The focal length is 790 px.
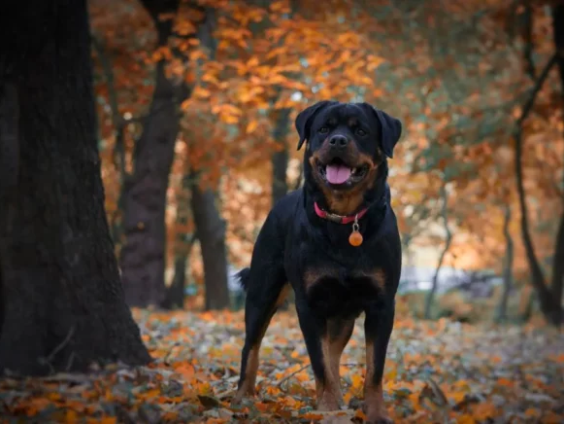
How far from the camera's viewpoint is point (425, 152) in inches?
700

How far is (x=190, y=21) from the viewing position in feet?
46.4

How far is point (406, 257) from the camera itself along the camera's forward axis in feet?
134

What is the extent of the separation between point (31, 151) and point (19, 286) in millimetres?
1093

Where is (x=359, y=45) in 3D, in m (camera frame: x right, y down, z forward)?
(1.37, -2.93, 13.82)

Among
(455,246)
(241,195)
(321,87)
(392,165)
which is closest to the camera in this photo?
(321,87)

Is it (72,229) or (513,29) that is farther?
(513,29)

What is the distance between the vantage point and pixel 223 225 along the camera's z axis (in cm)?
1882

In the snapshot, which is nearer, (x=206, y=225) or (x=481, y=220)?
(x=206, y=225)

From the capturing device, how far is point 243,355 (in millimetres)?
5866

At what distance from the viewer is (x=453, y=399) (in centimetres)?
660

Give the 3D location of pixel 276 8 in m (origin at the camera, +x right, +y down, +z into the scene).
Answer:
(-0.09, -3.26, 12.61)

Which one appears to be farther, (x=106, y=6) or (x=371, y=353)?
(x=106, y=6)

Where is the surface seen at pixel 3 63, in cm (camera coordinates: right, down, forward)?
(-225, -120, 639)

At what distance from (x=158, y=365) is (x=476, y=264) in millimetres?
35058

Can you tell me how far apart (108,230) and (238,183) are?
19.8 meters

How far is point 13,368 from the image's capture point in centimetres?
623

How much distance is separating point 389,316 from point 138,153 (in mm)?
10252

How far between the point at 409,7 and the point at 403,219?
15.0 feet

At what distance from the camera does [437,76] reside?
1750 centimetres

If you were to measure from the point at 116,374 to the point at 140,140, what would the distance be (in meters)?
9.06

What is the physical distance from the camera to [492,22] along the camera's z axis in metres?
18.9

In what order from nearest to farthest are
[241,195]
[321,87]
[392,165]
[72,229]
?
[72,229]
[321,87]
[392,165]
[241,195]
